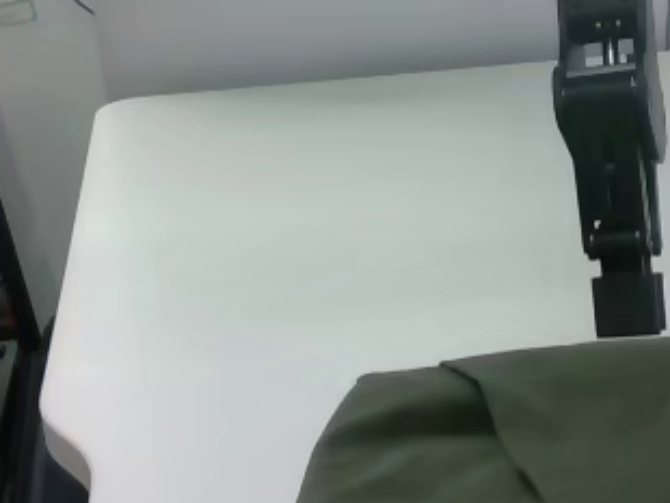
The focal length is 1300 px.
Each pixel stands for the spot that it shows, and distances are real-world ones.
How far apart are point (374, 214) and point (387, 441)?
0.219 m

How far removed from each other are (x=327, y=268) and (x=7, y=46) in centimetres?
118.9

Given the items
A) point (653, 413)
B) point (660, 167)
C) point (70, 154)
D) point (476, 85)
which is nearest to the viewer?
point (653, 413)

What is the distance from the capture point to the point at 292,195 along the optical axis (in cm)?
71.0

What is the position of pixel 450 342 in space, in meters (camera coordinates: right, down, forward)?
(0.049, 0.039, 0.555)

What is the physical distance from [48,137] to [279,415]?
1.326m

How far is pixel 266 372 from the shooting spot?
0.542 meters

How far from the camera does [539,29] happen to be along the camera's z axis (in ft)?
2.930

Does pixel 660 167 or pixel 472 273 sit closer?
pixel 472 273

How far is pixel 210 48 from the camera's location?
0.881 metres

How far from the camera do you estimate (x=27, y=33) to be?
5.562 ft

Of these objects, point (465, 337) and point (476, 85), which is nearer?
point (465, 337)

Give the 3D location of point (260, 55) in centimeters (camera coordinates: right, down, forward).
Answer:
(-5.1, -13.4, 88.6)

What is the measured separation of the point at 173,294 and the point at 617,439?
0.230 m

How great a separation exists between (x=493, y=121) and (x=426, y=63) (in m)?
0.121

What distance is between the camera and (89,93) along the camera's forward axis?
68.62 inches

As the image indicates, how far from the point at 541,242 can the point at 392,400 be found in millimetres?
176

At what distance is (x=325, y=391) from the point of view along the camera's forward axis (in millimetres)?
525

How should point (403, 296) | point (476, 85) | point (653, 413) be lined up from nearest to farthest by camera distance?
1. point (653, 413)
2. point (403, 296)
3. point (476, 85)

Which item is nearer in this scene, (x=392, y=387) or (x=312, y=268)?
(x=392, y=387)

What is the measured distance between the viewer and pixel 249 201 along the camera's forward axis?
2.309 ft

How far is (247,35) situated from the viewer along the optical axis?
34.60 inches

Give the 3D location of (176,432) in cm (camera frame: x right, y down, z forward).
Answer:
(-6.0, 6.9, 50.3)
